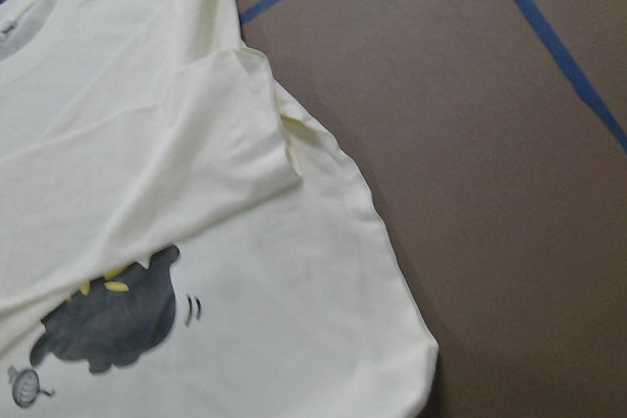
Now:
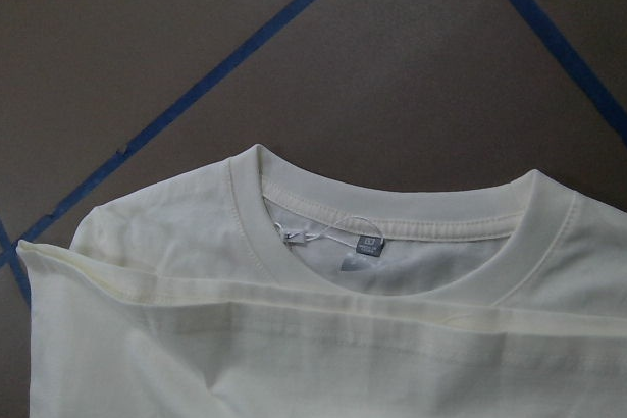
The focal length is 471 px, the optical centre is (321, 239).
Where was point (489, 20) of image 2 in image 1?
out of view
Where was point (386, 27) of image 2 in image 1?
out of view
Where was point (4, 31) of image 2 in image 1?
out of view
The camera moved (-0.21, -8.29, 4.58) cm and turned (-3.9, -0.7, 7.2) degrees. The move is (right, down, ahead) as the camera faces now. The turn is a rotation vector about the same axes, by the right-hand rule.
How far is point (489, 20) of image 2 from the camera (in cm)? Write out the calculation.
Same point in image 1: out of view, so can't triangulate
Depth by eye: about 26.6 cm
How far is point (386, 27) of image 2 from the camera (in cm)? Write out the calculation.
Same point in image 1: out of view, so can't triangulate
Depth by eye: about 28.5 cm
